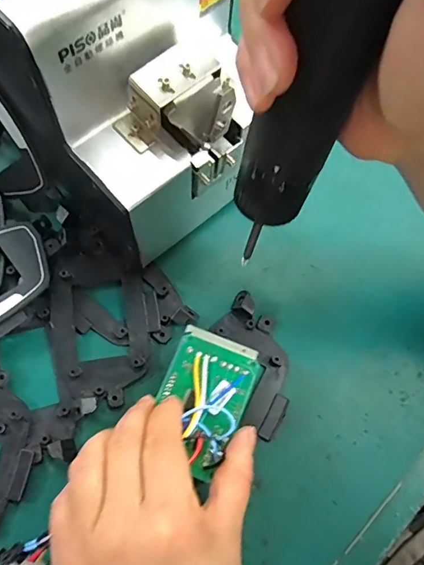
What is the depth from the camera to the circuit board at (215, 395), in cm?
24.9
